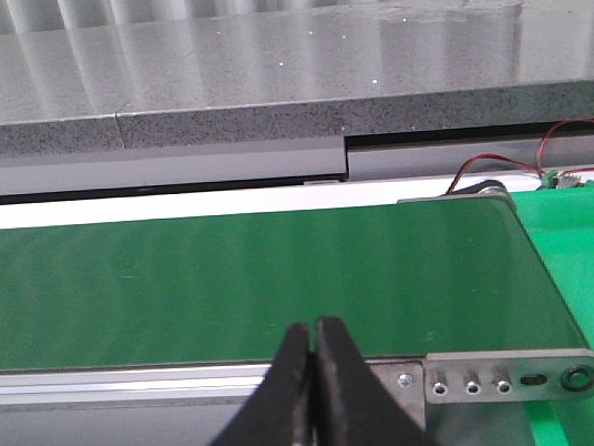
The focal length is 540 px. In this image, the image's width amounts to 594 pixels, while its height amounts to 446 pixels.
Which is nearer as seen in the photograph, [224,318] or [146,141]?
[224,318]

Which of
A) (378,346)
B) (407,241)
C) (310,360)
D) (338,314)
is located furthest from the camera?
(407,241)

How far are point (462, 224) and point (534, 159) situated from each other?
25.7 cm

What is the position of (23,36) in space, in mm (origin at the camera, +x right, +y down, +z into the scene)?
(-514, -352, 1043)

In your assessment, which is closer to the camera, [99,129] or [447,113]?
[447,113]

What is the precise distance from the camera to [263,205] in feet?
1.83

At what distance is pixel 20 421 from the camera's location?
30.5cm

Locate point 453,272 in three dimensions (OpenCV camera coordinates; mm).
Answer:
(90, 28, 313)

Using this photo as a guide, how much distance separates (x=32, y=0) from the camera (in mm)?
1064

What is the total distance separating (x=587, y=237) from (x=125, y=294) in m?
0.36

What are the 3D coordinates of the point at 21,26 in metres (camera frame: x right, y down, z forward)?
(-0.539, -0.386, 1.086)

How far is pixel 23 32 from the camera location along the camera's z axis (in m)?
1.09

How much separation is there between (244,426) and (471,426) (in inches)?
10.49

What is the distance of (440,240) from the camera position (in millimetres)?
342

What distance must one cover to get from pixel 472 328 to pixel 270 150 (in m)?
0.36

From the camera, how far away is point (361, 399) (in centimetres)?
8.1

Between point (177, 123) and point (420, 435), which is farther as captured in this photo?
point (177, 123)

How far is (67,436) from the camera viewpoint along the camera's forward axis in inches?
12.48

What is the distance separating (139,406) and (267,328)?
0.08 metres

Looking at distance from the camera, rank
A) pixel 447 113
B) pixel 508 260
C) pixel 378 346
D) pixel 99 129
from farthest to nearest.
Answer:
pixel 99 129, pixel 447 113, pixel 508 260, pixel 378 346

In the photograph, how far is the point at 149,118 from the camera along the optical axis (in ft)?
1.81

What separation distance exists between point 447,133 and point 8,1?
926mm

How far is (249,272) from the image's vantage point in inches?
13.25
